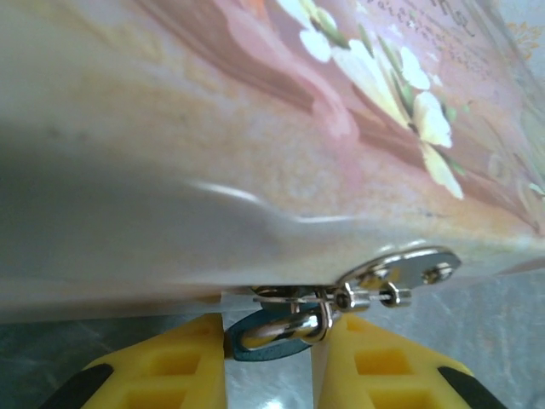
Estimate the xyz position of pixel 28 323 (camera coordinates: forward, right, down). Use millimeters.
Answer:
(91, -66, 32)

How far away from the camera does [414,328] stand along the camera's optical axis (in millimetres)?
190

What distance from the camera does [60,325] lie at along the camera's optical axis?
0.10 m

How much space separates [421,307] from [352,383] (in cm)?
16.5

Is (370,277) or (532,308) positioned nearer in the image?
(370,277)

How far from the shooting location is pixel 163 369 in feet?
0.24

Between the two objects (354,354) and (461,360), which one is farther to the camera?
(461,360)

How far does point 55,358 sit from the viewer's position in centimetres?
9.3

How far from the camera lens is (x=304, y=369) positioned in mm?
139

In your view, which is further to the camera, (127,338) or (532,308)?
(532,308)

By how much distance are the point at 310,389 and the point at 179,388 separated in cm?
9.7

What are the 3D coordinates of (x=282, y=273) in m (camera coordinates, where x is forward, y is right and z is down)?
(0.062, 0.003, 0.013)

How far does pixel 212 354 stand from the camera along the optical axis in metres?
0.07

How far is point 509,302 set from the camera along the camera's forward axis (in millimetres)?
273

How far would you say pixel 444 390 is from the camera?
5.6 cm

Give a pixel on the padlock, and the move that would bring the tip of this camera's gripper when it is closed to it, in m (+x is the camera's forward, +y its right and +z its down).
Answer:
(260, 340), offset (-0.018, -0.003, -0.004)

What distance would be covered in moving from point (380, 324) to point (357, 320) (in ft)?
0.34

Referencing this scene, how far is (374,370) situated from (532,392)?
0.879 feet
